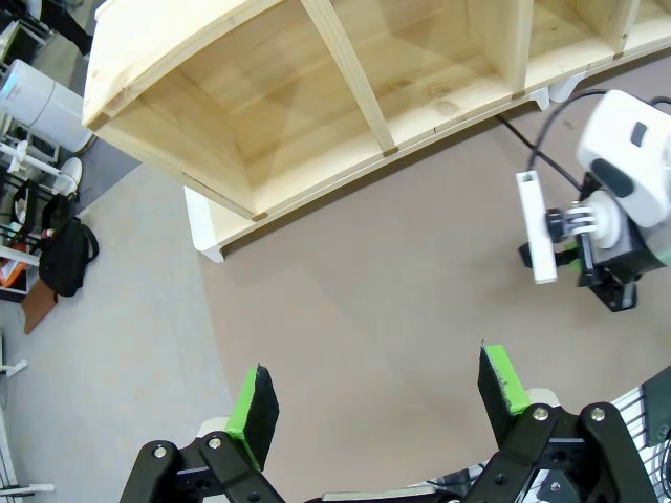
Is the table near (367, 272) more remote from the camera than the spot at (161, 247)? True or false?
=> False
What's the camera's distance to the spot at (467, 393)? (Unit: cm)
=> Around 42.5 cm.
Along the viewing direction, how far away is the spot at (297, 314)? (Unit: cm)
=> 52.0 cm, roughly.
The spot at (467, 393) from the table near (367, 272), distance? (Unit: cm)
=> Approximately 20.2 cm.
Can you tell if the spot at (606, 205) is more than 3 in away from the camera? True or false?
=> True
